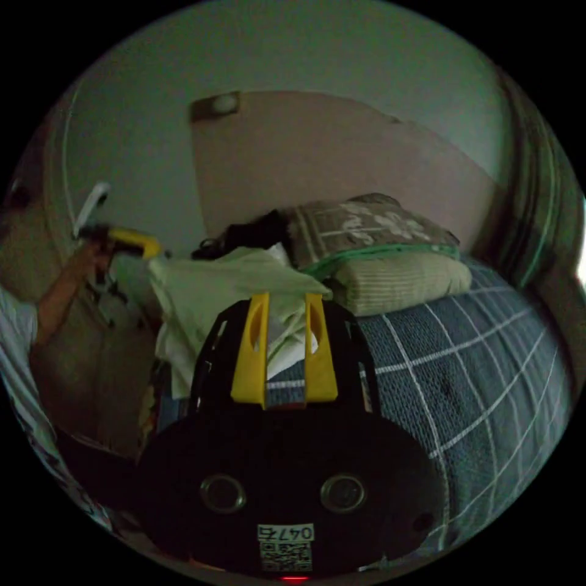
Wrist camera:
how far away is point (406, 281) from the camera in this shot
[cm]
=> 54.7 cm
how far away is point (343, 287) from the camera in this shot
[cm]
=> 55.9 cm
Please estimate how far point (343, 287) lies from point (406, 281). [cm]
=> 24.4 cm
